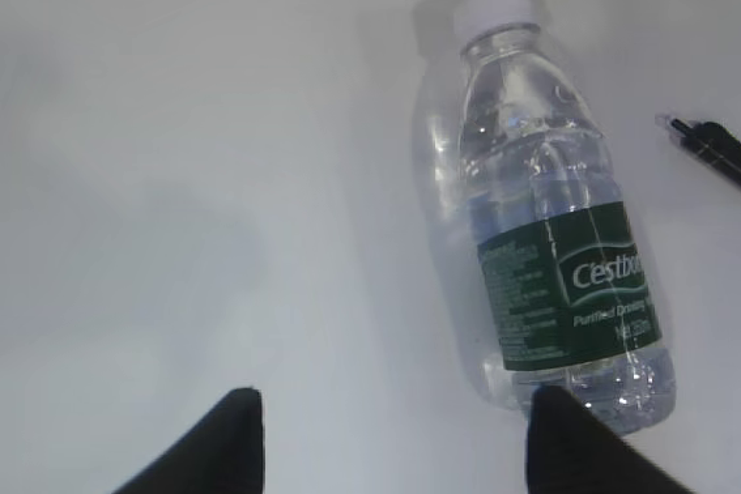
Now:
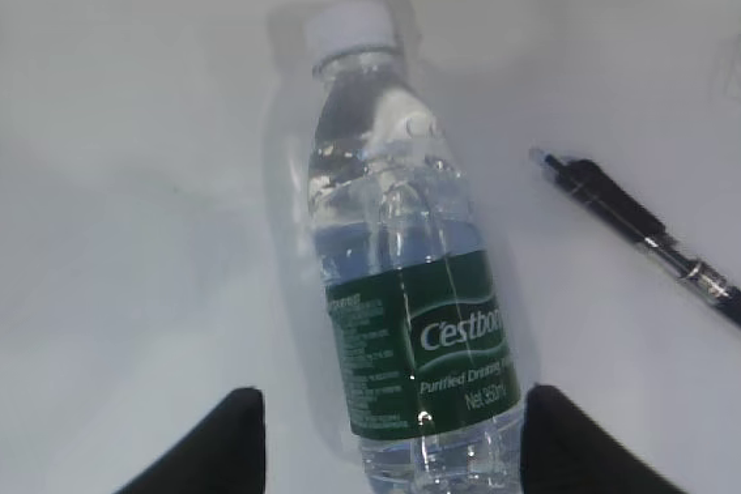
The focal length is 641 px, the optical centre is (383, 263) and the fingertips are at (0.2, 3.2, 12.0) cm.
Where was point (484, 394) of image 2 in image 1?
[632, 327]
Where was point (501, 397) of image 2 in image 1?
[647, 331]
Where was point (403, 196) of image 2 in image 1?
[548, 155]
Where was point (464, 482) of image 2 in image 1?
[612, 408]
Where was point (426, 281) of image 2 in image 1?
[573, 228]
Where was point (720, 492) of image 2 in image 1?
out of view
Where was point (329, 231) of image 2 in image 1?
[480, 193]
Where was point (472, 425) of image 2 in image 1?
[620, 354]
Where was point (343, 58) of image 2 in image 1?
[489, 38]
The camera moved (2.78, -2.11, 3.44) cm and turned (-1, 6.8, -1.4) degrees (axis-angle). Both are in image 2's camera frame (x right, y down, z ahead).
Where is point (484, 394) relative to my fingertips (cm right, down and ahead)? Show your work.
Match in image 1: (632, 327)
Lens distortion: small
Without the rotation = (632, 327) rotated by (1, -6.8, 1.4) degrees = (546, 318)
Disparity in y = 318 - 394 = -76 px
Pixels from centre = 318 - 263 = 55 px
Depth = (focal length · move down - pixels from centre · move ahead) / disparity = (641 · (-2.11) - 55 · 3.44) / (-76) = (-1352.51 - 189.2) / (-76) = -1541.71 / (-76) = 20.3 cm
Right of the camera = (x - centre x) · depth / focal length = (484 - 383) · 20.3 / 641 = 3.2 cm
Down from the camera = (y - centre y) · depth / focal length = (394 - 263) · 20.3 / 641 = 4.1 cm
From the fingertips = (right, down, depth) - fingertips = (3.2, 4.1, 20.3) - (0.2, 3.2, 12.0) = (3.0, 0.9, 8.3) cm
Would the fingertips close on that exact spot? no
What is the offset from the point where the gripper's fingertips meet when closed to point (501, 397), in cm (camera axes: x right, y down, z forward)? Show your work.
Match in image 1: (647, 331)
Lens distortion: small
Without the rotation = (647, 331) rotated by (1, -6.8, 1.4) degrees = (560, 322)
Disparity in y = 322 - 397 = -75 px
Pixels from centre = 322 - 263 = 59 px
Depth = (focal length · move down - pixels from centre · move ahead) / disparity = (641 · (-2.11) - 59 · 3.44) / (-75) = (-1352.51 - 202.96) / (-75) = -1555.47 / (-75) = 20.7 cm
Right of the camera = (x - centre x) · depth / focal length = (501 - 383) · 20.7 / 641 = 3.8 cm
Down from the camera = (y - centre y) · depth / focal length = (397 - 263) · 20.7 / 641 = 4.3 cm
From the fingertips = (right, down, depth) - fingertips = (3.8, 4.3, 20.7) - (0.2, 3.2, 12.0) = (3.6, 1.1, 8.7) cm
Would the fingertips close on that exact spot? no
